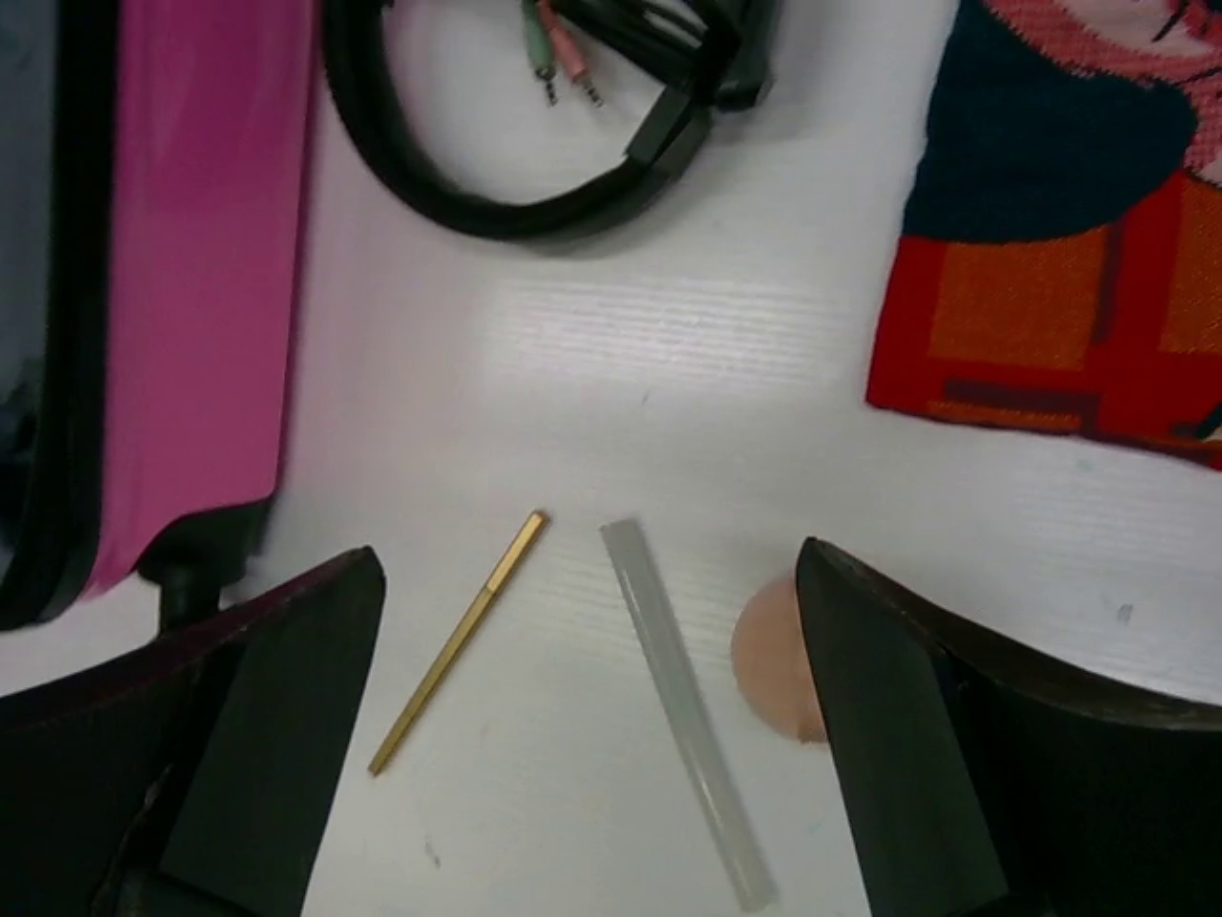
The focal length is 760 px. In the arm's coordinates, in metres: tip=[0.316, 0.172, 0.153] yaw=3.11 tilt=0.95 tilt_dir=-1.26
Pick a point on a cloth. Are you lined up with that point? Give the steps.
Cloth: at (1054, 304)
Going straight down, the gripper lands at: (763, 515)
Gap right in the picture ≈ 0.091 m
Gap up in the picture ≈ 0.063 m
Picture right, in the arm's axes = (cos(yaw), sin(yaw)) = (cos(3.11), sin(3.11)) = (-1.000, 0.032)
Picture up, in the arm's axes = (-sin(yaw), cos(yaw)) = (-0.032, -1.000)
Move = gap right · picture right + gap up · picture up = 0.091 · (-1.000, 0.032) + 0.063 · (-0.032, -1.000) = (-0.093, -0.060) m
New position = tip + move = (0.316, 0.172) + (-0.093, -0.060) = (0.223, 0.112) m
Length of the move = √((-0.093)² + (-0.060)²) = 0.111 m
Lined up (within 0.02 m)? 0.111 ≥ 0.02, so no
